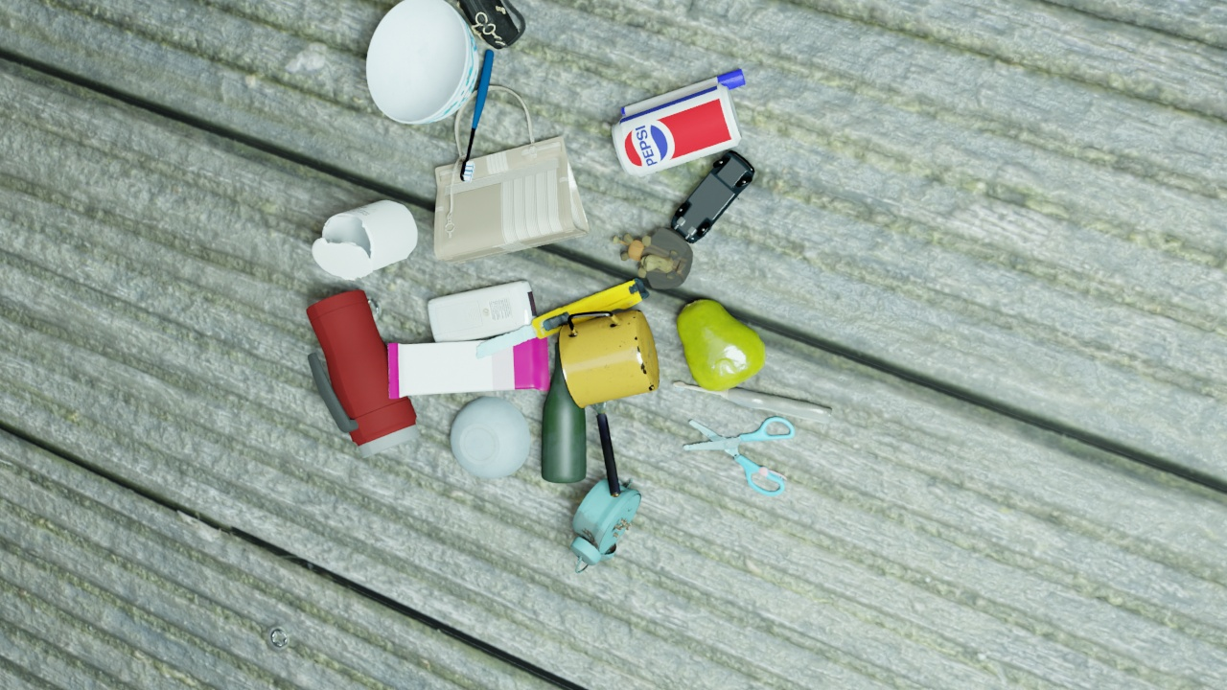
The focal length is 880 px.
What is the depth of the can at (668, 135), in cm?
97.8
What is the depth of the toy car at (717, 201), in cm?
99.5
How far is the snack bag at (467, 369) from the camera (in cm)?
107.8
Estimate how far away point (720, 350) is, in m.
0.979
